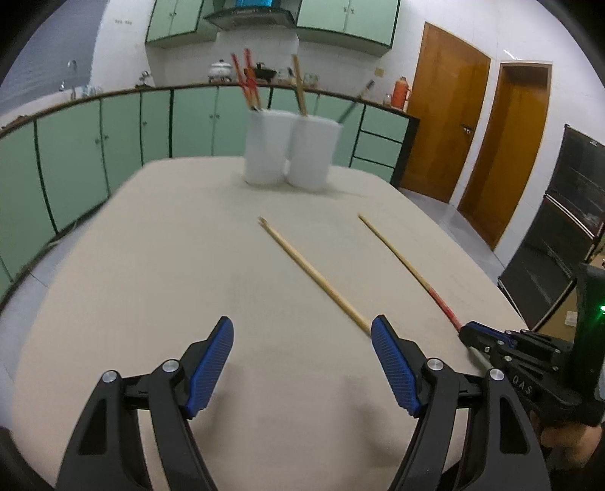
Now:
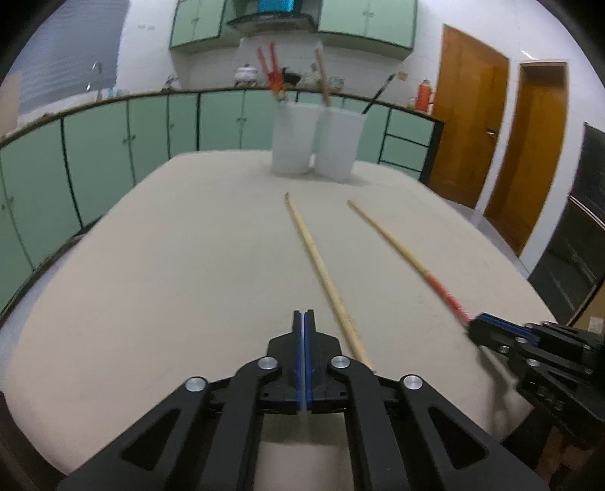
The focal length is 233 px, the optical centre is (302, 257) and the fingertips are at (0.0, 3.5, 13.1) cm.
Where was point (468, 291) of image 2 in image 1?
[455, 299]
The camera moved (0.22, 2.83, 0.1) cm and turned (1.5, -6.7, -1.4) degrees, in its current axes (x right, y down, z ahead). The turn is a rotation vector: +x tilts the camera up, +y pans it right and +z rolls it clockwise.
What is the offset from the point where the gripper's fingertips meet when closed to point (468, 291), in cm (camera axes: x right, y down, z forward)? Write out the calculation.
In image 1: (455, 299)
Lens distortion: too large to triangulate
Depth by eye ≈ 18.6 cm
Right of the camera ≈ 16.5 cm
Down from the camera ≈ 3.3 cm
Offset = (right, down, depth) - fingertips = (16.5, 3.3, 18.6) - (0.0, 3.5, 13.1) = (16.5, -0.2, 5.5) cm
Would closing now pinch that exact spot? no
